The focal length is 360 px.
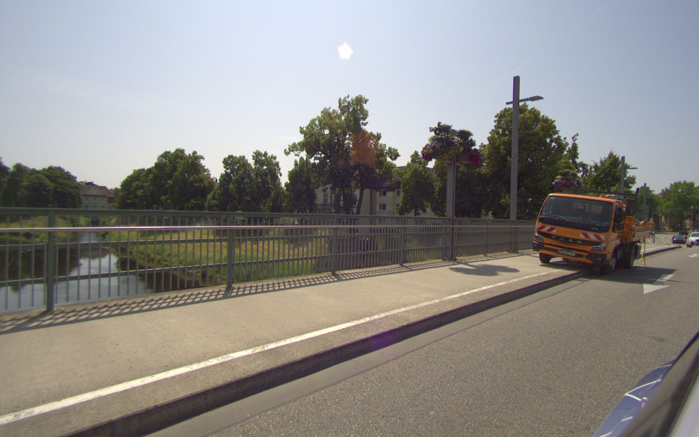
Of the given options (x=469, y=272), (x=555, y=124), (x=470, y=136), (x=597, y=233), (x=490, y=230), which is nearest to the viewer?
(x=469, y=272)

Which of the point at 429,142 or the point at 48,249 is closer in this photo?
the point at 48,249

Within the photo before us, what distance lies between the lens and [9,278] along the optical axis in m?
4.37

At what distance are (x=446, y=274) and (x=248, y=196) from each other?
6884 cm

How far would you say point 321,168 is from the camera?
48.5 meters

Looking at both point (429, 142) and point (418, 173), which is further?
point (418, 173)

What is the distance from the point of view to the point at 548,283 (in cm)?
824

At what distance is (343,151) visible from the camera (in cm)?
4901

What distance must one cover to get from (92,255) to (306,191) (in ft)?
205

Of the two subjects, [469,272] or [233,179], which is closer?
[469,272]

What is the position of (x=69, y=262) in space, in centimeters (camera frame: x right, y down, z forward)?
(-369, 56, 474)

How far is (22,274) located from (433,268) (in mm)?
7808

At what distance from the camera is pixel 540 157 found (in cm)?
4327

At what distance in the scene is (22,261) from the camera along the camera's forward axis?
14.6 feet

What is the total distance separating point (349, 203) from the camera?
51769mm

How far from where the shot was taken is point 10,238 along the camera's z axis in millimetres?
4353

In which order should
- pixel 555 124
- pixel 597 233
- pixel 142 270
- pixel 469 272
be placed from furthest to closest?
pixel 555 124
pixel 597 233
pixel 469 272
pixel 142 270

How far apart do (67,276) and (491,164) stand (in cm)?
4460

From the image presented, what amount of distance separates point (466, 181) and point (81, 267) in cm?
4807

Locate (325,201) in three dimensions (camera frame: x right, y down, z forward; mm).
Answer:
(-5274, -3592, 78648)

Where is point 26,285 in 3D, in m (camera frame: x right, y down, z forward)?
(-4.01, 0.79, 4.47)

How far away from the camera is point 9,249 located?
14.4 feet

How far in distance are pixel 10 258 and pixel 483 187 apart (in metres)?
45.7
